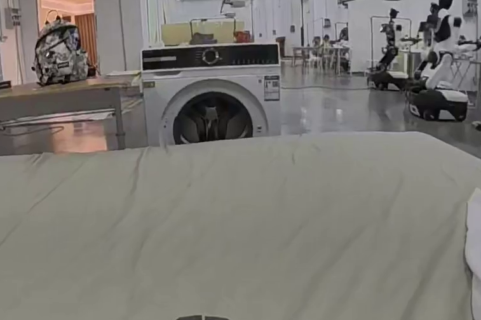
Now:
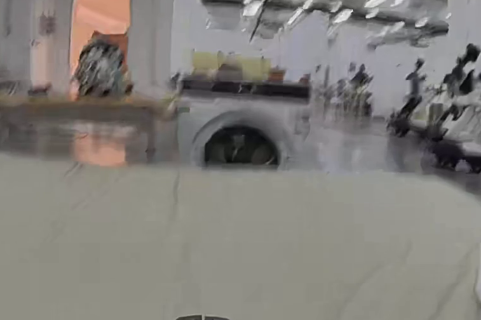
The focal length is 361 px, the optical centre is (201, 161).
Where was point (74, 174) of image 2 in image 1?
[33, 171]
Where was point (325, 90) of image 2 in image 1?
[301, 50]
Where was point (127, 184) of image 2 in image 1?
[87, 174]
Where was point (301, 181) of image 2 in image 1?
[268, 150]
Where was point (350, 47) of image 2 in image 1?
[323, 3]
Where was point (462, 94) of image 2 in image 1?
[439, 41]
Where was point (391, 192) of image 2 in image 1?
[369, 151]
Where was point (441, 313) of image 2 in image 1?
[426, 290]
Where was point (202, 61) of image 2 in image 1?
[173, 33]
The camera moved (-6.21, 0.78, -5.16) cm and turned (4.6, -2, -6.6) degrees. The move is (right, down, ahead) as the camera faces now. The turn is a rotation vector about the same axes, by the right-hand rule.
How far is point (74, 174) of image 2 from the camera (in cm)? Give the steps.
In image 1: (33, 171)
Lens distortion: too large to triangulate
Depth ≈ 91.2 cm
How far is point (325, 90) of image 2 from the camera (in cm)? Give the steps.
In image 1: (301, 50)
Lens distortion: too large to triangulate
Depth ≈ 750.0 cm
